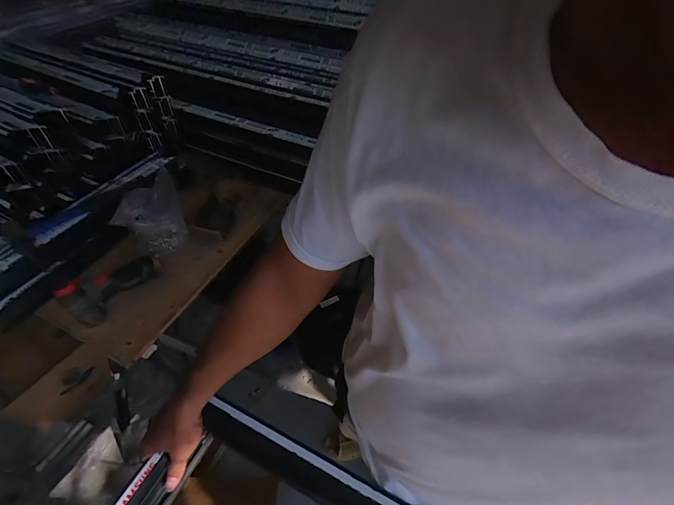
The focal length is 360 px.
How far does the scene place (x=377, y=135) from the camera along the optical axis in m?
0.225

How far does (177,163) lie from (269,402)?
2.767 feet

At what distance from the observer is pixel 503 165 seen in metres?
0.178

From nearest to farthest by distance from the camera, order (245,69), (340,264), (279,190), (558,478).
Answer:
1. (558,478)
2. (340,264)
3. (279,190)
4. (245,69)

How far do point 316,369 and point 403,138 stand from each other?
1.269 m

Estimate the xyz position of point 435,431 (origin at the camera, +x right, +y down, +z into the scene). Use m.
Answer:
(0.080, 0.146, 0.291)

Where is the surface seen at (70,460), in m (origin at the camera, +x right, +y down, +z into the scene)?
(-0.865, 0.674, 1.155)

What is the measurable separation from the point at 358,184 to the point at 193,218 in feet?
2.463

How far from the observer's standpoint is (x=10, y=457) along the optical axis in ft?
3.746

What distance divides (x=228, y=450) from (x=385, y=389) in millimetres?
892

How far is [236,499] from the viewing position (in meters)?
0.941

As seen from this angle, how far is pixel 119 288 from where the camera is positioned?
2.485ft

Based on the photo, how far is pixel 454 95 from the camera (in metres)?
0.193

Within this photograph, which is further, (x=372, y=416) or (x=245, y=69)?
(x=245, y=69)

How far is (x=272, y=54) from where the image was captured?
110.0cm

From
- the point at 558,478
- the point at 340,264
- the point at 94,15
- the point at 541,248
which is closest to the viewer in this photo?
the point at 541,248

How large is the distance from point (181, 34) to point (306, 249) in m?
1.112

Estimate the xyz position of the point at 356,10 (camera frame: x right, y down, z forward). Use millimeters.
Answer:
(61, -758, 1114)

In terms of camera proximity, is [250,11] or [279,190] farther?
[250,11]

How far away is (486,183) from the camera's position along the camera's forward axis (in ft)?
0.607

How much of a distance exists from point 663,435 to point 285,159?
890 mm

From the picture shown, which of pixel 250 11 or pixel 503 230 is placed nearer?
pixel 503 230

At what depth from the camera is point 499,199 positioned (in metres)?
0.181
